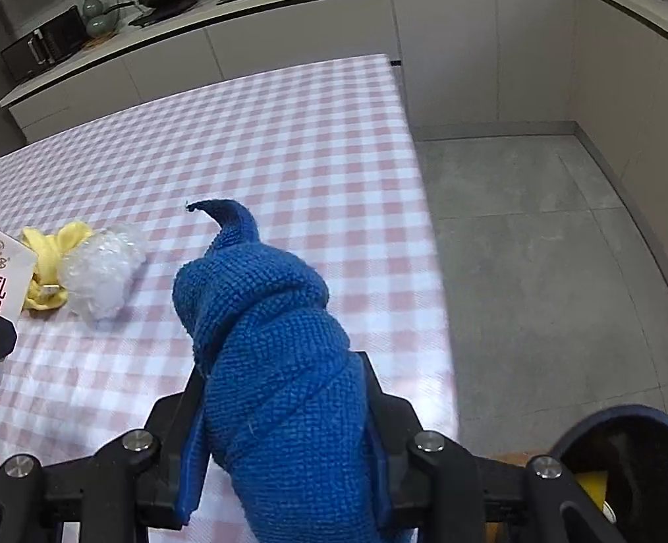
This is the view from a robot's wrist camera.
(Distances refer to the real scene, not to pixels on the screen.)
The estimated distance from the spot at pixel <353, 426> to the spot at pixel <161, 407> is 1.8 in.
The estimated depth of the spot at pixel <526, 206> from the camera is 58.2 in.
Seen from the camera, the spot at pixel <120, 71> lies at a depth of 59.5 in.
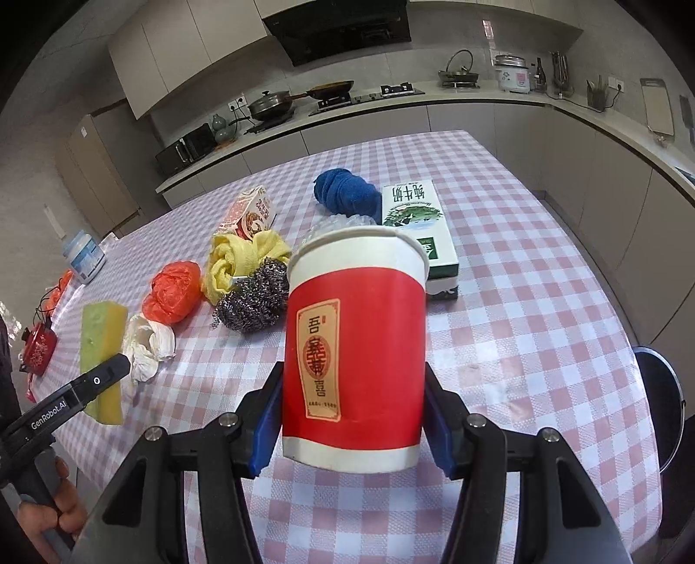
The estimated distance from the spot at pixel <532, 332> to the spot at pixel <278, 150> is 68.8 in.
The estimated depth of the spot at pixel <278, 150> from the camera is 58.1 in.
Seen from the camera, the spot at pixel <369, 86> lies at a depth of 60.3 in.
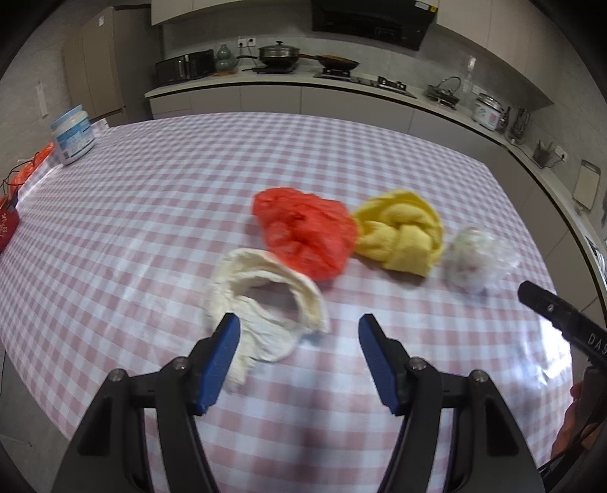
The estimated distance from the spot at pixel <375, 210> to the spot at pixel <445, 257> is 4.0 in.
The estimated depth of the spot at pixel <375, 210> from the camera is 8.4 in.
Seen from the camera, the spot at pixel <258, 173> lies at a depth of 11.7 in.
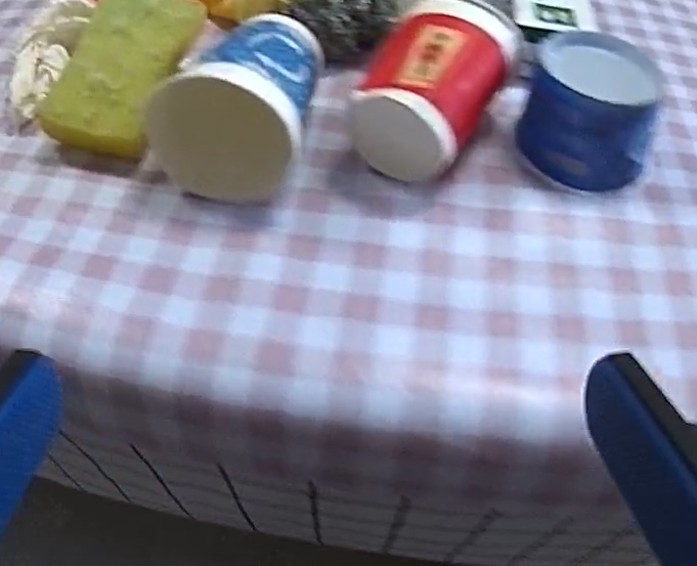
The estimated distance from the spot at pixel <481, 356> to the spot at pixel <305, 490> is 4.6 in.
The estimated depth of the spot at pixel <305, 490> from the camera is 11.7 in.
Seen from the camera, the spot at pixel <481, 356> lies at a depth of 9.5 in.
